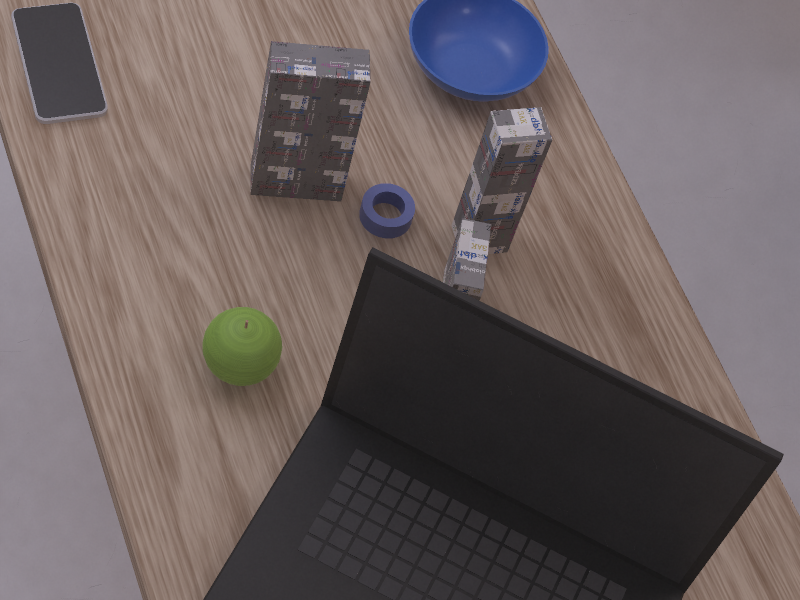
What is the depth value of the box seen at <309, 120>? approx. 1.53 m
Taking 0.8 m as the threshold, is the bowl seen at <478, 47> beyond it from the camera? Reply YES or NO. YES
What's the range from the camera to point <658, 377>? approx. 1.60 m
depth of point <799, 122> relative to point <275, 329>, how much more approx. 1.35 m
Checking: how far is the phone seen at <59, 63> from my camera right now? approx. 1.66 m
